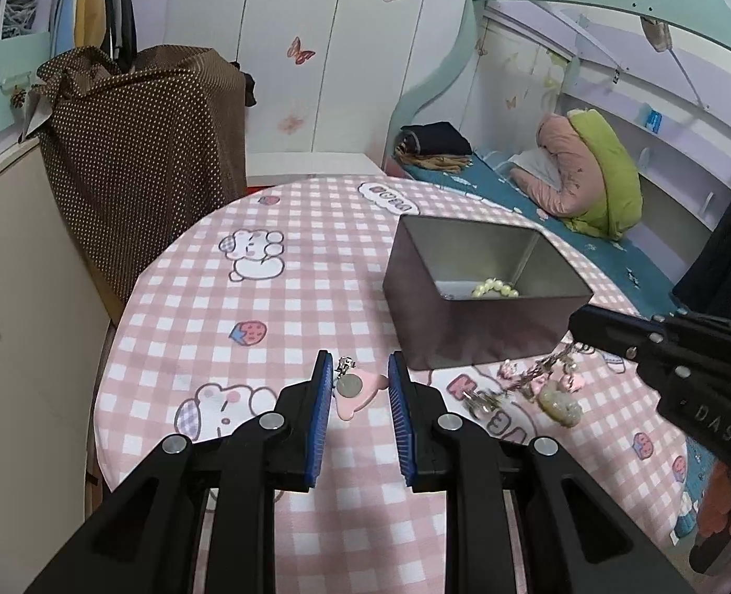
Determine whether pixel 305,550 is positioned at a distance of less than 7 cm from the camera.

no

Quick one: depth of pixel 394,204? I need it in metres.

0.398 m

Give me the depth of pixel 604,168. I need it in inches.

41.7 in

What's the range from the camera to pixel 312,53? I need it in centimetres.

107.7 cm

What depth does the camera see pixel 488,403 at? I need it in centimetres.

20.1 cm

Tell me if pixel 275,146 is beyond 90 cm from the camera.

yes

